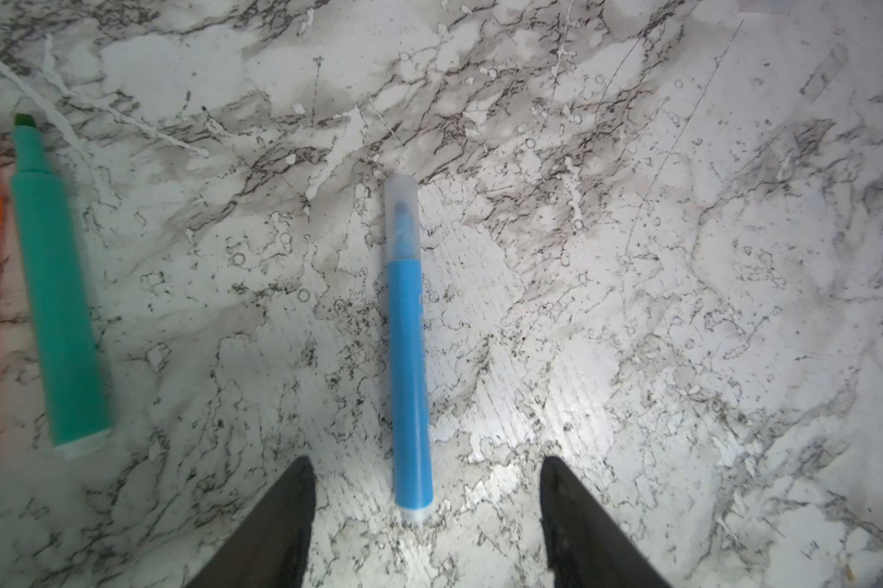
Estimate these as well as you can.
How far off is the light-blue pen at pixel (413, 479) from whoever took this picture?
145 mm
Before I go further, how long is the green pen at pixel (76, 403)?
123 mm
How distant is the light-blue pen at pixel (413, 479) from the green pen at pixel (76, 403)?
123 mm
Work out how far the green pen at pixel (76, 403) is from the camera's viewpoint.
129 mm
